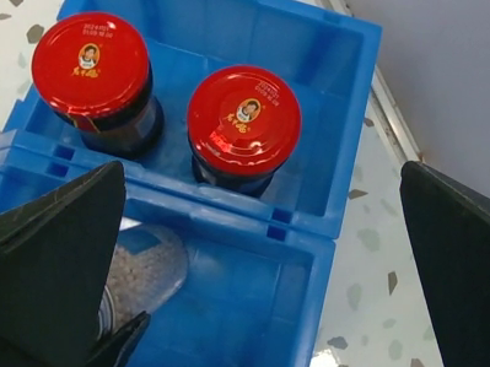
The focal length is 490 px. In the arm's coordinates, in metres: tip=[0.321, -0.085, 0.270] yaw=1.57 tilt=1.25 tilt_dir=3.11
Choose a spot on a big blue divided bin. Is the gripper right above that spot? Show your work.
Big blue divided bin: at (232, 340)
Where the gripper would land: (239, 235)
Offset right in the picture ≈ 0.000 m
Offset up in the picture ≈ -0.065 m
Picture right, in the arm's axes = (cos(yaw), sin(yaw)) = (cos(1.57), sin(1.57)) = (0.001, 1.000)
Picture up, in the arm's axes = (-sin(yaw), cos(yaw)) = (-1.000, 0.001)
Move = offset right × picture right + offset up × picture up = 0.000 × (0.001, 1.000) + (-0.065) × (-1.000, 0.001) = (0.065, 0.000) m
Target = tip + move = (0.321, -0.085) + (0.065, 0.000) = (0.386, -0.085) m
Distance to move = √(0.065² + 0.000²) = 0.065 m
Lined up (within 0.02 m)? 0.065 ≥ 0.02, so no
